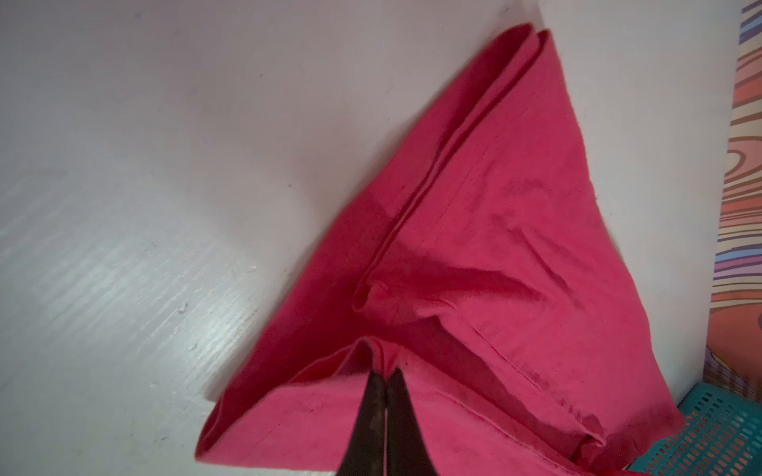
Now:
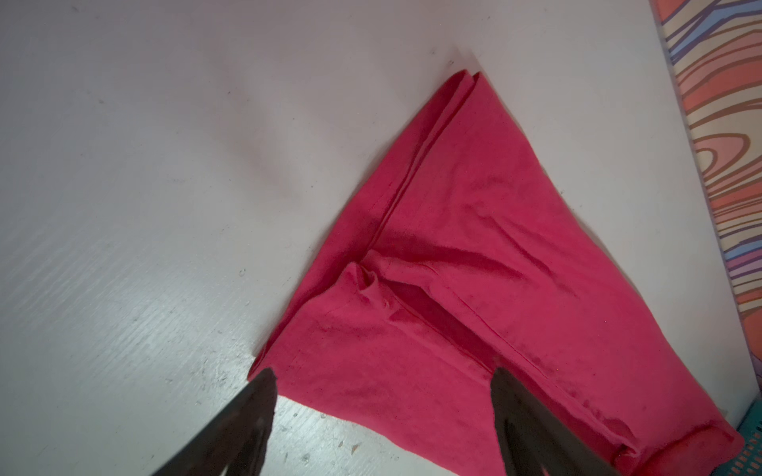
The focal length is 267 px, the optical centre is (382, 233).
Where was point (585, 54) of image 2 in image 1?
[665, 19]
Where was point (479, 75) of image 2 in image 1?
[546, 35]
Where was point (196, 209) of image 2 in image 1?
[90, 223]
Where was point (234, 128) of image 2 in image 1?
[151, 84]
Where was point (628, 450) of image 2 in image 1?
[593, 440]
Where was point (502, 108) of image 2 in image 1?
[565, 89]
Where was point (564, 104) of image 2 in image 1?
[625, 87]
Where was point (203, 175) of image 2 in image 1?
[97, 165]
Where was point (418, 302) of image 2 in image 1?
[424, 334]
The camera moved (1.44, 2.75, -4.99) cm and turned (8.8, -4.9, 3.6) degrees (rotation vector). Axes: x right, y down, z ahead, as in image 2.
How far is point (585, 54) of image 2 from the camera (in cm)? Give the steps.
Same point in image 1: (665, 19)
Lens distortion: small, but non-square pixels can throw off triangulation
Estimated depth ≈ 21.0 cm
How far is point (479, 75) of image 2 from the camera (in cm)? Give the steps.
Same point in image 1: (546, 35)
Lens distortion: small, but non-square pixels can throw off triangulation
Estimated depth ≈ 16.7 cm
